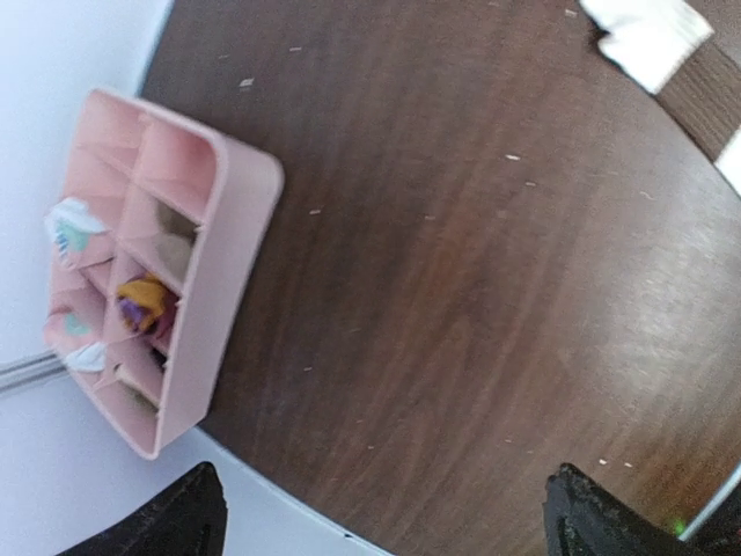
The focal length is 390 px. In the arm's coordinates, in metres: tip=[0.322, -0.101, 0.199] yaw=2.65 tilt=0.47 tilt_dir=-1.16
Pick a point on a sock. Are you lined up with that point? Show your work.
Sock: at (660, 41)
Going straight down, the gripper lands at: (484, 329)
Gap right in the picture: about 0.134 m
Gap up in the picture: about 0.212 m
Picture right, in the arm's axes = (cos(yaw), sin(yaw)) = (cos(2.65), sin(2.65)) = (-0.882, 0.472)
Picture up, in the arm's axes = (-sin(yaw), cos(yaw)) = (-0.472, -0.882)
Move = gap right * picture right + gap up * picture up = 0.134 * (-0.882, 0.472) + 0.212 * (-0.472, -0.882) = (-0.218, -0.124) m
New position = tip + move = (0.322, -0.101) + (-0.218, -0.124) = (0.104, -0.225) m
Length of the move = sqrt((-0.218)^2 + (-0.124)^2) = 0.251 m
Lined up (within 0.02 m)? 0.251 >= 0.02, so no
